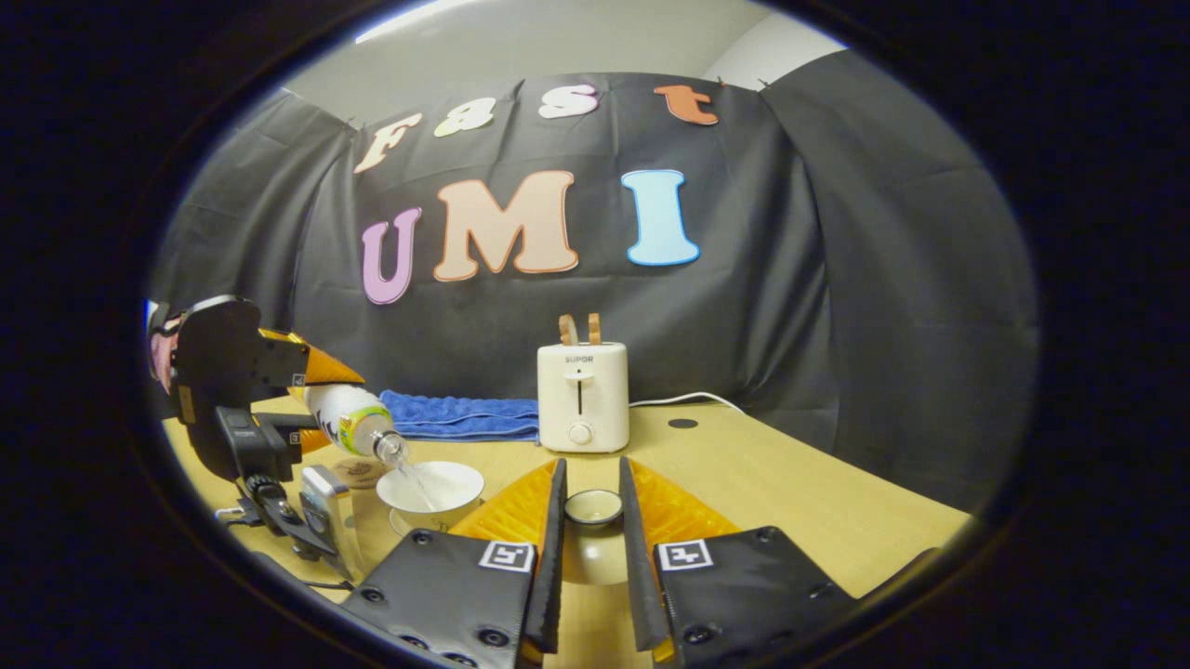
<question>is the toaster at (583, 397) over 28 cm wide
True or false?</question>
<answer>False</answer>
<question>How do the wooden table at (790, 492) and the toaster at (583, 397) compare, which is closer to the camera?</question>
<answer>Between the wooden table at (790, 492) and the toaster at (583, 397), the lens is nearest to the wooden table.</answer>
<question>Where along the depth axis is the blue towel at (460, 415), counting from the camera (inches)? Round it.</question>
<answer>From where the picture was taken, the blue towel at (460, 415) is about 20 in away.</answer>
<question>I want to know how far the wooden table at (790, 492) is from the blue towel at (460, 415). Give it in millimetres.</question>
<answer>Measured in 3D, the distance from the wooden table at (790, 492) to the blue towel at (460, 415) is 556 mm.</answer>
